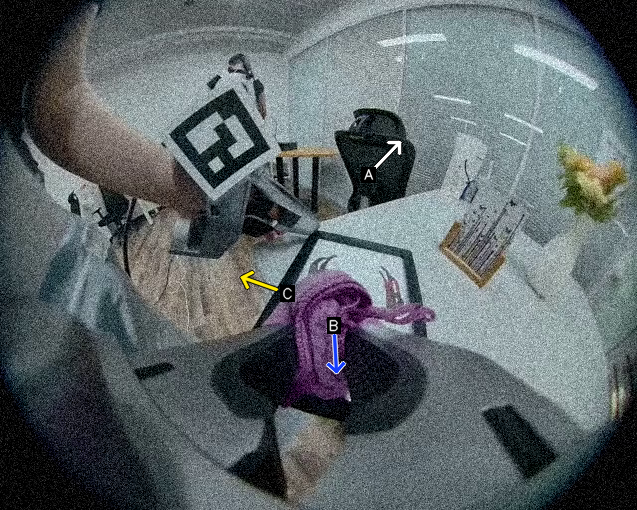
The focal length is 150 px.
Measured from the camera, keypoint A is 48.2 centimeters away.
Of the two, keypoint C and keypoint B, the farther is keypoint C.
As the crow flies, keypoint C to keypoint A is 127.9 centimeters.
